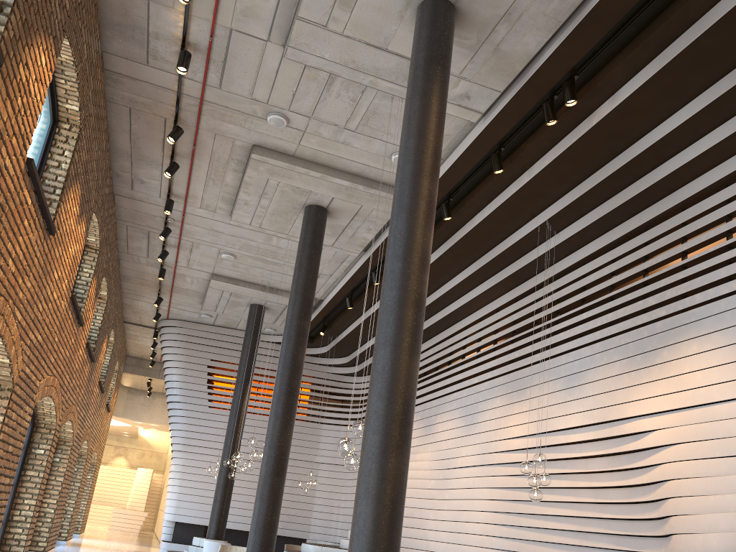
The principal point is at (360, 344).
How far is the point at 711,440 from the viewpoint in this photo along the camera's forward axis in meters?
6.10

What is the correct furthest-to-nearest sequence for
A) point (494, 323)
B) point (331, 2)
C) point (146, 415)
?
point (146, 415) → point (494, 323) → point (331, 2)

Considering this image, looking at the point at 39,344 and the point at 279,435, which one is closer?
the point at 39,344

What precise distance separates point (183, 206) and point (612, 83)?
708 cm

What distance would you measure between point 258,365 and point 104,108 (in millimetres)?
9942

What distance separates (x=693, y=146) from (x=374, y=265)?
236 inches

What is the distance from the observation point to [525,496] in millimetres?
9176

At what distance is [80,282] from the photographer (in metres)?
10.4

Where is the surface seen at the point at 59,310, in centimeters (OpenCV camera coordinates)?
(-392, -44, 825)

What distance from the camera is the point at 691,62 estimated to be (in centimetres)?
587

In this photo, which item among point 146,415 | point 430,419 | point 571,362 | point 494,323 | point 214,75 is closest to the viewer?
point 214,75

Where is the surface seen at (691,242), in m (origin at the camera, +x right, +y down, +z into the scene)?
(3.64, -1.12, 6.98)

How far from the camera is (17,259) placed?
571 cm

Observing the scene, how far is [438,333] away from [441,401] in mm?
1691

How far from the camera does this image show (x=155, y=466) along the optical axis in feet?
117

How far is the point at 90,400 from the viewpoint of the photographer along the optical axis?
47.0 ft

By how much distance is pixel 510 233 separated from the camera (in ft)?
31.0

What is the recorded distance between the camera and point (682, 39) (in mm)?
5766

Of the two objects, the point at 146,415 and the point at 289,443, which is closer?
the point at 289,443

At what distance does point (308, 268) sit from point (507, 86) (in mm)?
3976

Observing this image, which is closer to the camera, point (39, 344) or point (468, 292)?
point (39, 344)

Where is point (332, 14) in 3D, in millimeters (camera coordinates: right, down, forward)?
(-275, -3219, 6184)

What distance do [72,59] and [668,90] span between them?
5850 mm
